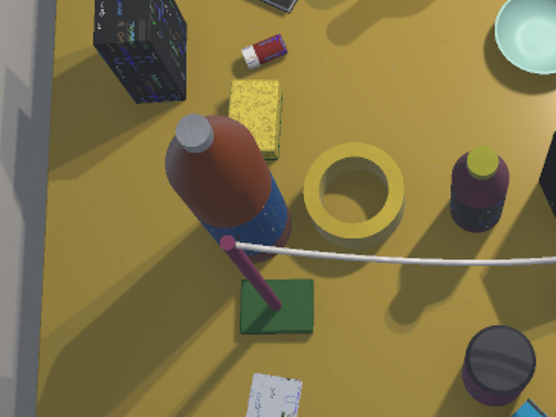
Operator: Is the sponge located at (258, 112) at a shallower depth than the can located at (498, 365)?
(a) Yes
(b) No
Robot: (b) No
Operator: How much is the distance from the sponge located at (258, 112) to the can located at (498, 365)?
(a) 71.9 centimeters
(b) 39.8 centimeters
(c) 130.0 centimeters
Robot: (b) 39.8 centimeters
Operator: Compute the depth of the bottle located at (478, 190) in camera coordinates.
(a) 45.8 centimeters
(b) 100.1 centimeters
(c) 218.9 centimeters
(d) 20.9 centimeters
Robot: (b) 100.1 centimeters
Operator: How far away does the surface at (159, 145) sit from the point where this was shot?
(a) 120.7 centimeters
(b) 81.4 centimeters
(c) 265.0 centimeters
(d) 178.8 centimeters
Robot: (a) 120.7 centimeters
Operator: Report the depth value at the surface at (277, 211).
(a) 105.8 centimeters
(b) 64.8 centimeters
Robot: (a) 105.8 centimeters
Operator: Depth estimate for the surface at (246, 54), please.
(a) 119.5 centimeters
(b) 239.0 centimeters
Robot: (a) 119.5 centimeters
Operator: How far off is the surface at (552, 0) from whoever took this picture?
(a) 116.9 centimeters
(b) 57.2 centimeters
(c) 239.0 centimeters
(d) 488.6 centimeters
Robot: (a) 116.9 centimeters
